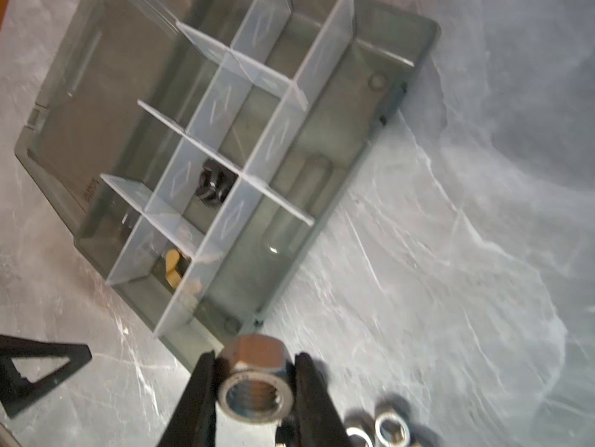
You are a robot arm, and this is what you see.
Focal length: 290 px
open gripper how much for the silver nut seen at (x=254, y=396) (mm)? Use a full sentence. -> In reality, the silver nut seen at (x=254, y=396) is 19 mm wide.
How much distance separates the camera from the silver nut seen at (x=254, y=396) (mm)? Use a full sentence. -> The silver nut seen at (x=254, y=396) has a depth from the camera of 83 mm.
